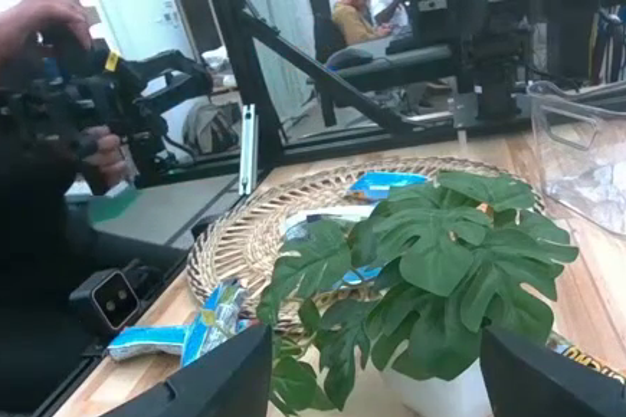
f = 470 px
Question: If I'm the end effector, what's the offset to the small white pot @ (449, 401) from my fingertips?
(a) left: 51mm, up: 102mm and forward: 111mm (b) right: 51mm, down: 102mm and forward: 111mm (c) left: 51mm, down: 102mm and forward: 111mm (d) right: 51mm, up: 102mm and forward: 111mm
Answer: b

Question: how much to nudge the hand left or right for the plant
(a) left: 40mm (b) right: 40mm
Answer: b

Question: Estimate depth: the plant.
(a) 190mm (b) 109mm (c) 575mm (d) 331mm
Answer: a

